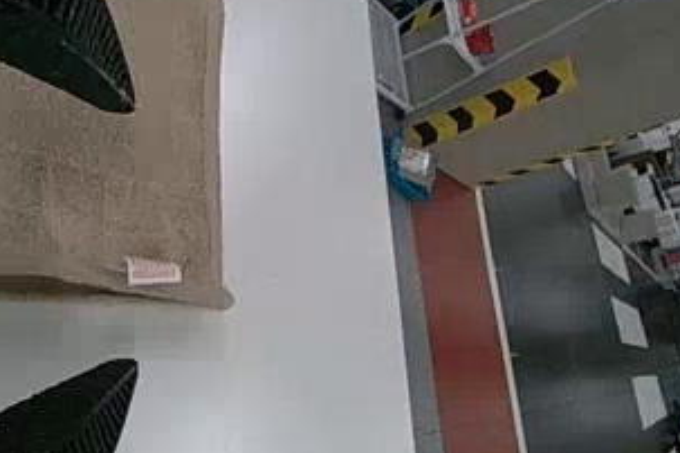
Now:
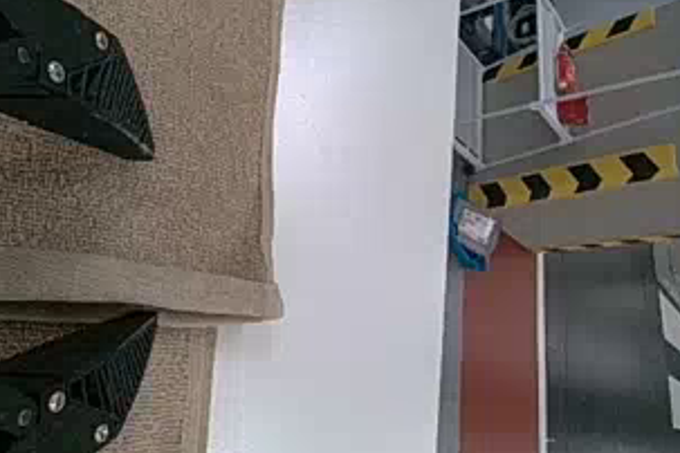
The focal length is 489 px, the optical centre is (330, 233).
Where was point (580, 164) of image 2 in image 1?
[494, 91]
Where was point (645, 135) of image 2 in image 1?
[544, 54]
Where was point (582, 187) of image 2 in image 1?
[499, 111]
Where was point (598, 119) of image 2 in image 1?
[501, 47]
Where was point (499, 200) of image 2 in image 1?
[431, 137]
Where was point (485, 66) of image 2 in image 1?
[399, 19]
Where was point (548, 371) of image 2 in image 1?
[501, 294]
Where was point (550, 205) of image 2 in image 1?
[476, 133]
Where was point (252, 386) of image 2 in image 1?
[249, 67]
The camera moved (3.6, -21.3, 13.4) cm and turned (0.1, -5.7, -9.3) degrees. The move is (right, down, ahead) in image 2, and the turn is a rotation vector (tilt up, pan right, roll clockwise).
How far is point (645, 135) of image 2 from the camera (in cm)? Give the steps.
Same point in image 1: (544, 54)
Lens distortion: small
Corrected for the turn = (544, 54) rotated by (-0.1, 5.7, 9.3) degrees = (633, 88)
Parallax in y = 88 - 135 = -47 px
Pixels from centre = 88 - 233 = -145 px
Depth = (focal length · move down - pixels from centre · move ahead) / parallax = (489 · (-21.3) - (-145) · 13.4) / (-47) = (-10415.7 - (-1943)) / (-47) = -8472.7 / (-47) = 180.3 cm
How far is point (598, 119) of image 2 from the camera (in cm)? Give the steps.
Same point in image 1: (501, 47)
Lens distortion: small
Corrected for the turn = (501, 47) rotated by (-0.1, 5.7, 9.3) degrees = (587, 75)
Parallax in y = 75 - 119 = -44 px
Pixels from centre = 75 - 233 = -158 px
Depth = (focal length · move down - pixels from centre · move ahead) / parallax = (489 · (-21.3) - (-158) · 13.4) / (-44) = (-10415.7 - (-2117.2)) / (-44) = -8298.5 / (-44) = 188.6 cm
